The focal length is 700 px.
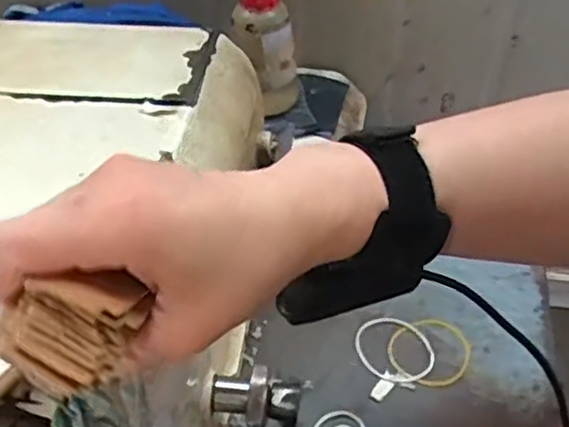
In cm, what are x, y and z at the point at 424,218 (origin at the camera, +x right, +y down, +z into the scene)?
(5.7, 0.2, 28.6)

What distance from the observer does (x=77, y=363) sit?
231mm

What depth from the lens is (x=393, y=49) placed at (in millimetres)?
701

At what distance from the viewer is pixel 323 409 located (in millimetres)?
434

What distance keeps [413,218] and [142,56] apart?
0.867 ft

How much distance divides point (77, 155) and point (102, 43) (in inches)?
5.05

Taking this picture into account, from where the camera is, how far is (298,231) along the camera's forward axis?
0.890 feet

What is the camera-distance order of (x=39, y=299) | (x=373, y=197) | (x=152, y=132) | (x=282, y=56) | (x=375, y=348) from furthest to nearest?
(x=282, y=56) → (x=375, y=348) → (x=152, y=132) → (x=373, y=197) → (x=39, y=299)

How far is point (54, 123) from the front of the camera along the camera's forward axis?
423 mm

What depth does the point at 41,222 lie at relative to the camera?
0.777 ft

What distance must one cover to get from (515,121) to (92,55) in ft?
0.965

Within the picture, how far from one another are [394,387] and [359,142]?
209 millimetres

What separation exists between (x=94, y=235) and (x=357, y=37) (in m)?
0.526

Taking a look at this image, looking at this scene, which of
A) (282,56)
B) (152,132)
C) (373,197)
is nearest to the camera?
(373,197)

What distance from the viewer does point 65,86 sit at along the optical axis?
0.448 meters

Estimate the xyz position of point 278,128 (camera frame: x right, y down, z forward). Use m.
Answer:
(-0.005, -0.078, 0.639)

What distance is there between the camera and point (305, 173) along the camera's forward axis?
283mm

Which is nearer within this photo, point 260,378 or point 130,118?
point 260,378

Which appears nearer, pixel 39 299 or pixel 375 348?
pixel 39 299

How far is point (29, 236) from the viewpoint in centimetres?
23.4

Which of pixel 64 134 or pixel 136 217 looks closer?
pixel 136 217

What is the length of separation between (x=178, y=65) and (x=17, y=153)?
129 millimetres

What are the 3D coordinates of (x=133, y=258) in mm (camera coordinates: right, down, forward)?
(-52, 15, 241)
